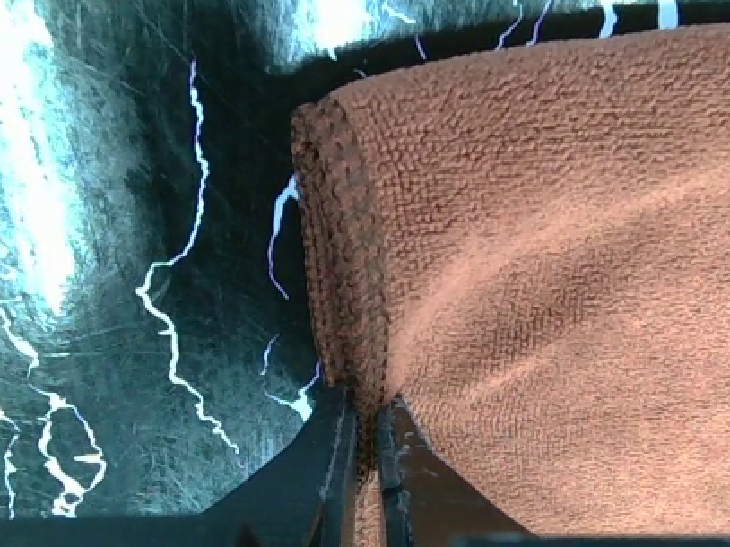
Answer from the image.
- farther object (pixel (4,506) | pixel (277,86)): Pixel (4,506)
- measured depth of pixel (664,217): 0.137 m
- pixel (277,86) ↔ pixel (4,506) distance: 0.104 m
